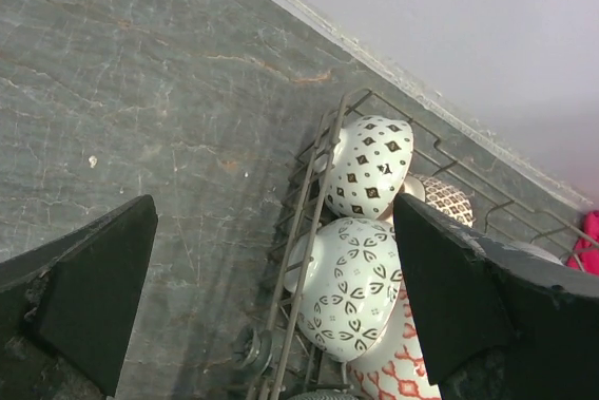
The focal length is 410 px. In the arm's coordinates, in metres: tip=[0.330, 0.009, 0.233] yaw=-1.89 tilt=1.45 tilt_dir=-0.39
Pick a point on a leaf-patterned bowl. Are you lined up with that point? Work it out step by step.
Leaf-patterned bowl: at (352, 282)
Going straight down, the gripper lands at: (129, 306)
Offset right in the picture ~ 0.125 m
Offset up in the picture ~ 0.009 m
Picture right, in the arm's axes = (cos(yaw), sin(yaw)) = (cos(-1.89), sin(-1.89)) = (-0.314, -0.949)
Picture up, in the arm's axes = (-sin(yaw), cos(yaw)) = (0.949, -0.314)
Move = offset right * picture right + offset up * picture up = 0.125 * (-0.314, -0.949) + 0.009 * (0.949, -0.314) = (-0.031, -0.121) m
New position = tip + move = (0.330, 0.009) + (-0.031, -0.121) = (0.299, -0.112) m
Length of the move = sqrt((-0.031)**2 + (-0.121)**2) = 0.125 m
Lined up (within 0.02 m)? 0.125 >= 0.02, so no
